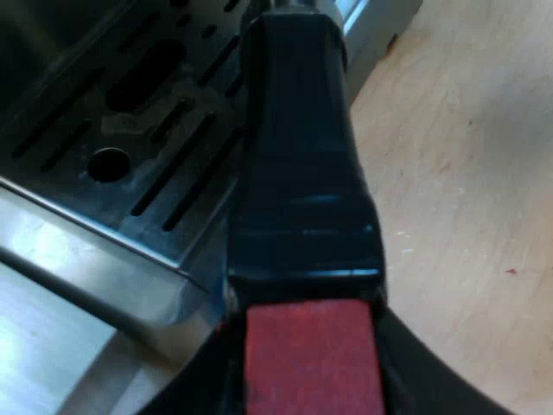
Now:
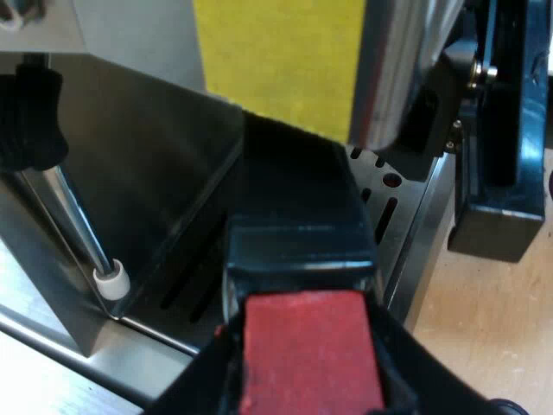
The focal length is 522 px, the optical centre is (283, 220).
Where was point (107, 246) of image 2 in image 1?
out of view
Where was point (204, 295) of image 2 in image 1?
[61, 147]
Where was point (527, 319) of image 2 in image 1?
[427, 204]
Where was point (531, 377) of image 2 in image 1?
[418, 258]
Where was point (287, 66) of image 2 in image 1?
out of view
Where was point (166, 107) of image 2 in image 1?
out of view
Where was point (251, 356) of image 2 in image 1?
moved
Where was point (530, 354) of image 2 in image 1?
[421, 237]
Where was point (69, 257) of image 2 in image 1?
out of view
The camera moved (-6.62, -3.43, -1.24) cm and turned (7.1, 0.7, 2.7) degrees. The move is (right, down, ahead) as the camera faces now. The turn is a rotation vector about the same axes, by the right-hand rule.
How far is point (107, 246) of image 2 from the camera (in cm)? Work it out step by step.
In image 1: out of view, so can't triangulate
Estimated depth ≈ 22.0 cm
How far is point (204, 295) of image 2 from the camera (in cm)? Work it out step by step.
In image 1: (61, 147)
Lens distortion: small
Without the rotation = (61, 147) rotated by (-7.1, -0.7, -2.7) degrees = (54, 223)
Shift in x = 54 - 204 = -150 px
Pixels from centre = 54 - 283 = -229 px
Depth = (focal length × move right - pixels from centre × move ahead) / shift = (522 × (-6.62) - (-229) × (-1.24)) / (-150) = (-3455.64 - 283.96) / (-150) = -3739.6 / (-150) = 24.9 cm
